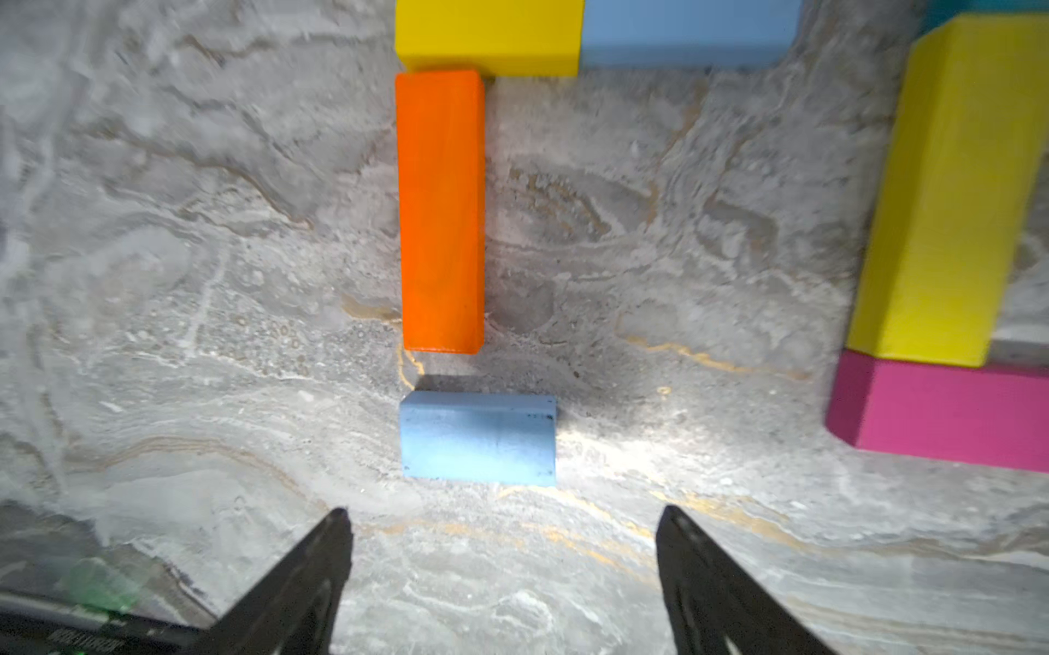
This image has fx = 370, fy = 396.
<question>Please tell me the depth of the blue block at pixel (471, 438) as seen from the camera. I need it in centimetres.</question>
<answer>14.1 cm</answer>
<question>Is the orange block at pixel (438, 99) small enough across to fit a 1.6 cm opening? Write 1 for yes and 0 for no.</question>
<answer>0</answer>
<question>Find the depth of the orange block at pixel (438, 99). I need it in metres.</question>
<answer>0.126 m</answer>
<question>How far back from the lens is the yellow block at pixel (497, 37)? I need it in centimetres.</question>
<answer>11.8 cm</answer>
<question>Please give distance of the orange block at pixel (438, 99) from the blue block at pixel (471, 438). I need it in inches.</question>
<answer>4.5 in</answer>
